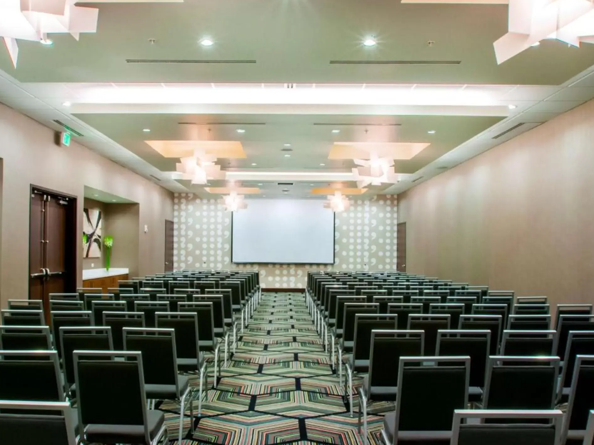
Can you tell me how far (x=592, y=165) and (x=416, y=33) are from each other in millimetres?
4269

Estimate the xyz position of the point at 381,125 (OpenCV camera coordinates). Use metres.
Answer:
(1.40, -1.61, 8.30)

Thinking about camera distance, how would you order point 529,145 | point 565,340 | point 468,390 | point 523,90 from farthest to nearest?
point 529,145
point 523,90
point 565,340
point 468,390

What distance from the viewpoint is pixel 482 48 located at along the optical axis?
16.9ft

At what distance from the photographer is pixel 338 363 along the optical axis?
634cm

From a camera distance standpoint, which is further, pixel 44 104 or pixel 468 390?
pixel 44 104

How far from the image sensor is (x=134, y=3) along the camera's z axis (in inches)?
166

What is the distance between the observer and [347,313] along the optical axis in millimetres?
5366

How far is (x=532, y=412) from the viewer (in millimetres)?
1738

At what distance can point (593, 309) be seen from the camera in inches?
285

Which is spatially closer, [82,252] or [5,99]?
[5,99]

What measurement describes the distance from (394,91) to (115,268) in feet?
32.0

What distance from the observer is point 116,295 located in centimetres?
636

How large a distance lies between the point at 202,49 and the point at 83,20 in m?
1.93

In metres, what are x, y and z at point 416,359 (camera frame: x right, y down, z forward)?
(0.62, 0.72, 2.61)

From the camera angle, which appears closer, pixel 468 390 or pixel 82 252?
pixel 468 390

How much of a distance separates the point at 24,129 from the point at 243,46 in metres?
5.00

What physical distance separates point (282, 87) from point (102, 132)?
3.52m

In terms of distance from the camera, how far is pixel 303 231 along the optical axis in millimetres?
19197

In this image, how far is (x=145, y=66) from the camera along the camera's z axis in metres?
5.71

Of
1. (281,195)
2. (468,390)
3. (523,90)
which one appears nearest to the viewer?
(468,390)

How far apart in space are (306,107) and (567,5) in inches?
191

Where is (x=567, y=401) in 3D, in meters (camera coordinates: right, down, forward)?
(1.76, 1.17, 3.27)
